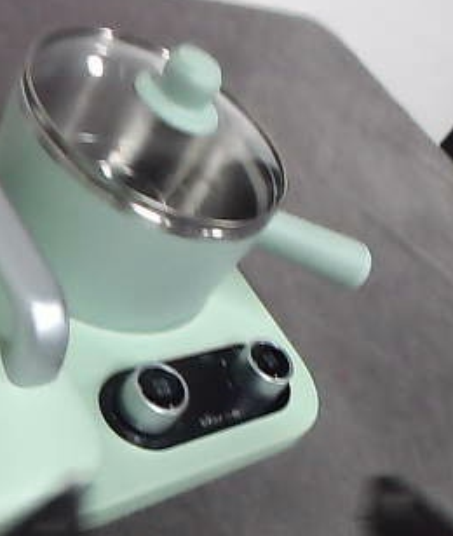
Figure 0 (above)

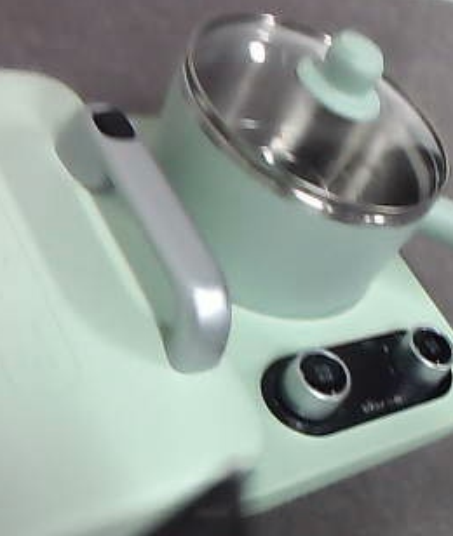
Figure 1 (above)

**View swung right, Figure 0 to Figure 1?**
no

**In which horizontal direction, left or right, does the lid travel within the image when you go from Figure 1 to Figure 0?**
left

